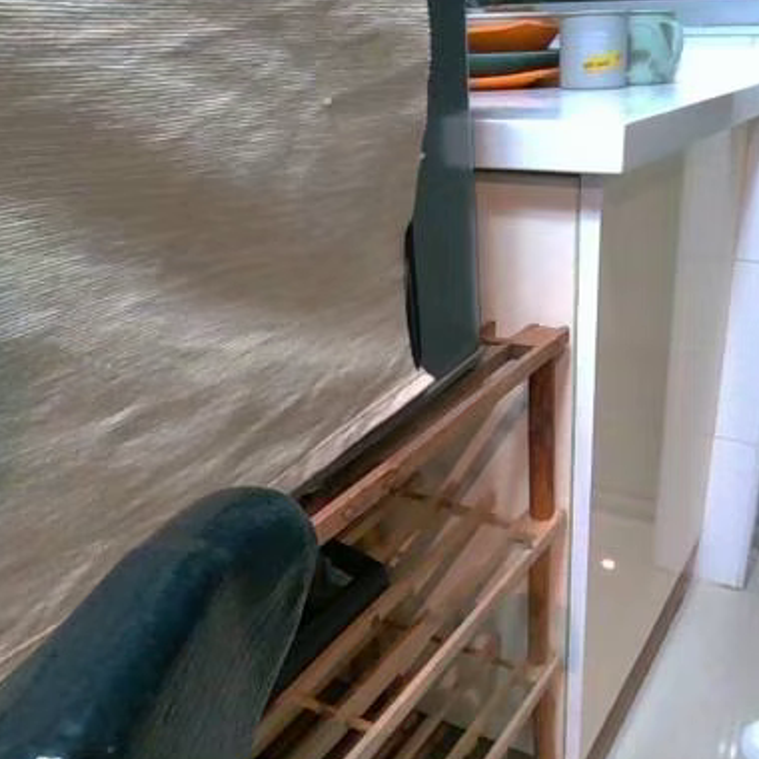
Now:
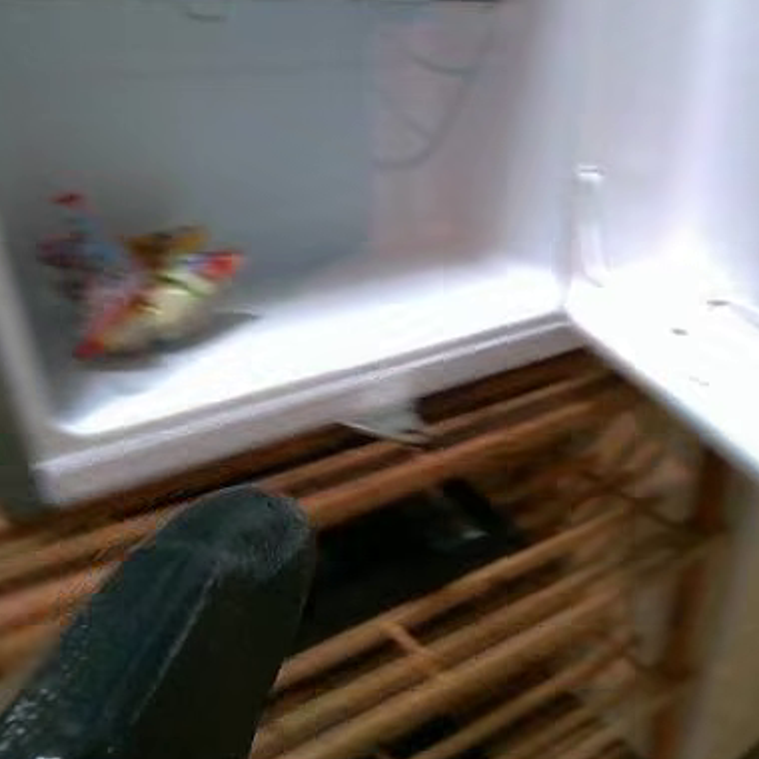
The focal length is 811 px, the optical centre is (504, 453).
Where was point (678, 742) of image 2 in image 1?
[559, 723]
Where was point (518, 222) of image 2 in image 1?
hidden
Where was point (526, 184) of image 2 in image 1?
hidden
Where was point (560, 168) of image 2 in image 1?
hidden
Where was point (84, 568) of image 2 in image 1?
out of view
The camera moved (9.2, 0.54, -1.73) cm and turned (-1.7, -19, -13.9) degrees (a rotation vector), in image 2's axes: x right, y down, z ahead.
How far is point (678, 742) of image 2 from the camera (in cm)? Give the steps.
Same point in image 1: (559, 723)
Lens distortion: small
With the camera's turn undone = (559, 723) rotated by (1.7, 19, 13.9) degrees = (771, 753)
Shift in x = 771 - 678 = 93 px
Pixels from centre = 771 - 504 = 267 px
Depth = (focal length × move right - pixels from centre × move ahead) / shift = (811 × 9.2 - 267 × (-1.73)) / 93 = (7461.2 - (-461.91)) / 93 = 7923.11 / 93 = 85.2 cm
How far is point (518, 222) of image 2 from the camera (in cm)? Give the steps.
Same point in image 1: hidden, so can't triangulate
Estimated depth ≈ 62.2 cm
